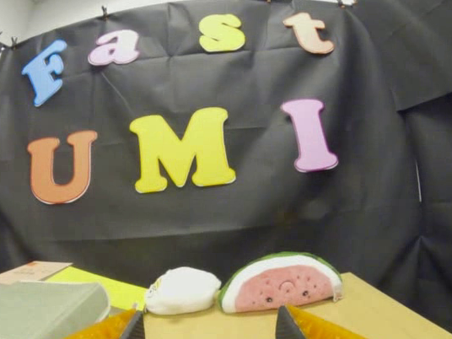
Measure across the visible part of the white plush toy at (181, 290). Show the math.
Physical span ≈ 16.2 cm
Edges: (147, 290), (217, 290)
Span in the image = 217 − 147 = 70 px
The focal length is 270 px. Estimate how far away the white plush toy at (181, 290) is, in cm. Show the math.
Distance = focal length × physical span ÷ span in the image = 270 × 16.2 ÷ 70 = 62.5 cm
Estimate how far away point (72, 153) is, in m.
0.911
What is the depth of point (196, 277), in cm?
61.8
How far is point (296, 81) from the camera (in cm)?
88.4
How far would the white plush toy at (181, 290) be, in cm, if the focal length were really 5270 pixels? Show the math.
Distance = focal length × physical span ÷ span in the image = 5270 × 16.2 ÷ 70 = 1219.6 cm
